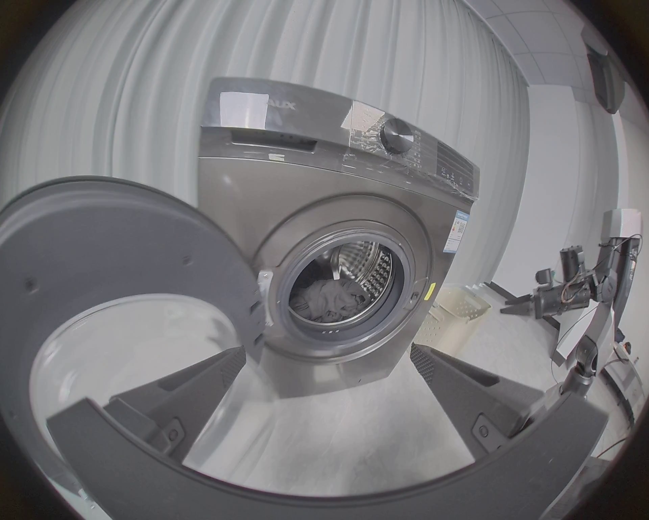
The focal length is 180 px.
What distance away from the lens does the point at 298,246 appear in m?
0.302

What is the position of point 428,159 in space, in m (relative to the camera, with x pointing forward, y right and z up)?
(0.275, 0.200, 0.190)

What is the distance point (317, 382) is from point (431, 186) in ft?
2.081

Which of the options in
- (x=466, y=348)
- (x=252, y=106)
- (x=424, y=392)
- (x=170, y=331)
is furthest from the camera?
(x=466, y=348)

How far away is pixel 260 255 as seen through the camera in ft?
0.945

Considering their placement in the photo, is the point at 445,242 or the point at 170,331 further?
the point at 445,242

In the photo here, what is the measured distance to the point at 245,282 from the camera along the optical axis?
0.725 ft

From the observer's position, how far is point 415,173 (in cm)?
28.0

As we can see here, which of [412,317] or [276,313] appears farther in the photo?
[412,317]

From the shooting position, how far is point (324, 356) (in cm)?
45.6

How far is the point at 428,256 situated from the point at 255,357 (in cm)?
44.1

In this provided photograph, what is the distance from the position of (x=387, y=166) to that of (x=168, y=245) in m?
0.312

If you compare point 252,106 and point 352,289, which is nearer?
point 252,106

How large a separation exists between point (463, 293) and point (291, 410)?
1.046m

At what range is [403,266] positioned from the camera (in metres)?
0.383

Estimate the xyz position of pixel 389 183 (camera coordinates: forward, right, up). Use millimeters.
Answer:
(280, 115, 133)

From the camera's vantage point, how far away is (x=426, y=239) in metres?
0.367

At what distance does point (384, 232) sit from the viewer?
0.334 metres

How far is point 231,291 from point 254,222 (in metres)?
0.114

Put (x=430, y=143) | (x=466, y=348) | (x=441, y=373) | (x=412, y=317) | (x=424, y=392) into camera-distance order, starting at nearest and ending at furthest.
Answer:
(x=441, y=373) → (x=430, y=143) → (x=412, y=317) → (x=424, y=392) → (x=466, y=348)

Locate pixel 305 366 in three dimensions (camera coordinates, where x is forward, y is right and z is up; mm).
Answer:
(451, -51, -304)

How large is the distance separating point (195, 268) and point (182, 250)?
0.023 m

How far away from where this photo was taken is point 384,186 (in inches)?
11.04
